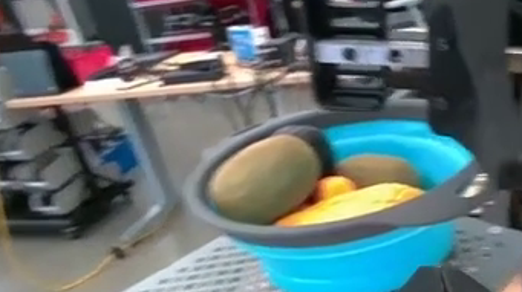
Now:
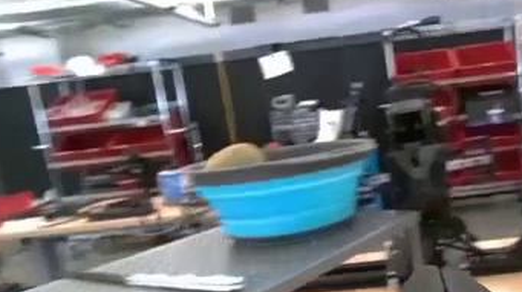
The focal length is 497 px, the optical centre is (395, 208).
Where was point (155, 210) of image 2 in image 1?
[226, 74]
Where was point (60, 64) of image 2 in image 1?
out of view
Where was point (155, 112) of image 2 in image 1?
out of view
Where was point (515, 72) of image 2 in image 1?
out of view
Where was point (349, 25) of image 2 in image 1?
out of view
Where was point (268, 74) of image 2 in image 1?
out of view
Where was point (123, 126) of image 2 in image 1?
out of view
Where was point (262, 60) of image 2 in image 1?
out of view
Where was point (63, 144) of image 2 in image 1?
out of view
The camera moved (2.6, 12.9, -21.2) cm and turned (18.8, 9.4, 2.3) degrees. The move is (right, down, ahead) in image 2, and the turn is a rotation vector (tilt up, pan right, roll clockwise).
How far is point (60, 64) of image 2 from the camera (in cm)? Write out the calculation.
Same point in image 1: out of view, so can't triangulate
Depth ≈ 466.8 cm
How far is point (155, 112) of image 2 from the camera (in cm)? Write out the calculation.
Same point in image 1: out of view, so can't triangulate
Depth ≈ 466.3 cm
